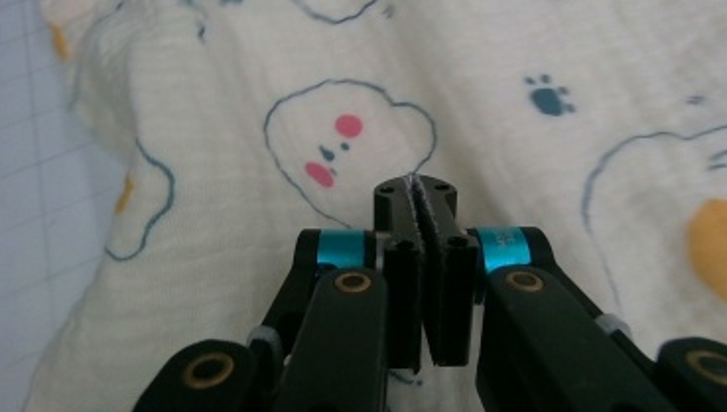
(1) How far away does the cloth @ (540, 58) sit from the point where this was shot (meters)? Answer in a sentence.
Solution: Its depth is about 0.133 meters.
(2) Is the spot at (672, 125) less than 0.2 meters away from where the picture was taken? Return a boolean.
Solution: true
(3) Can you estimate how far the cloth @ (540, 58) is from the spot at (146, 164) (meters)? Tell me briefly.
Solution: About 0.126 meters, straight-line.
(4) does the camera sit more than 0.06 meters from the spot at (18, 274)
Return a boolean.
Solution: true
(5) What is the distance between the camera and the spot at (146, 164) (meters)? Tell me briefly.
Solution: About 0.129 meters from the camera.
